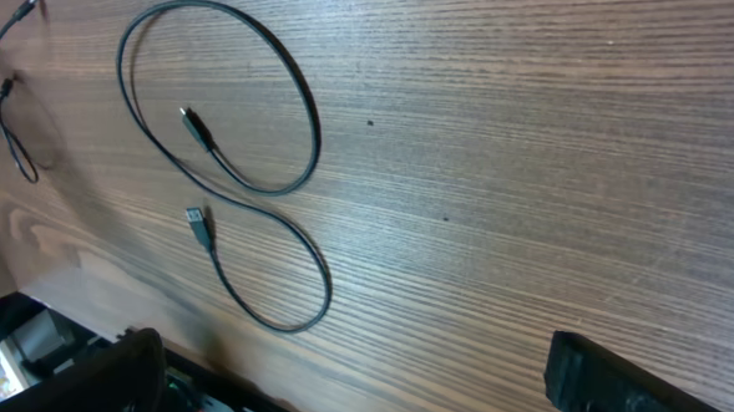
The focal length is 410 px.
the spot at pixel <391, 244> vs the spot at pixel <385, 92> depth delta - 4 cm
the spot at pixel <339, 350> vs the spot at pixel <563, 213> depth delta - 14 cm
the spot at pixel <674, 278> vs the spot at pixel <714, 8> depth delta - 4 cm
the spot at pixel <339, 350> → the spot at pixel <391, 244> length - 13 cm
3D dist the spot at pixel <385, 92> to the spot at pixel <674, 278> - 18 cm
